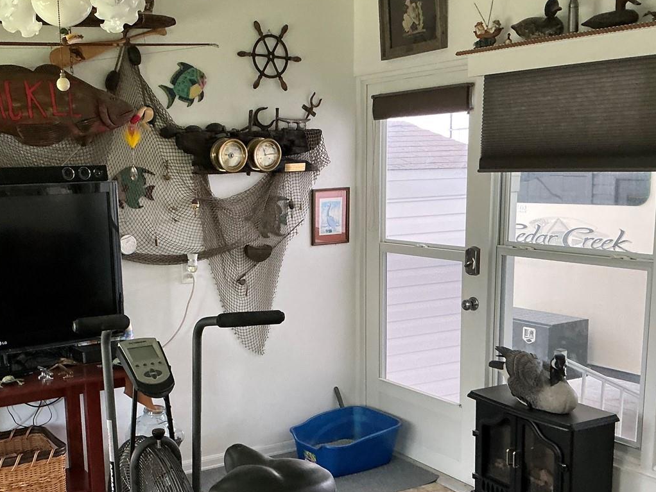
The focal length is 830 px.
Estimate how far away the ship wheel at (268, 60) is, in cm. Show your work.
Endpoints: (256, 20), (256, 89)
Real span ≈ 34.9 cm
Span in the image = 89 − 20 = 69 px
Distance from the camera = focal length × real span ÷ span in the image = 830 × 34.9 ÷ 69 = 419.8 cm
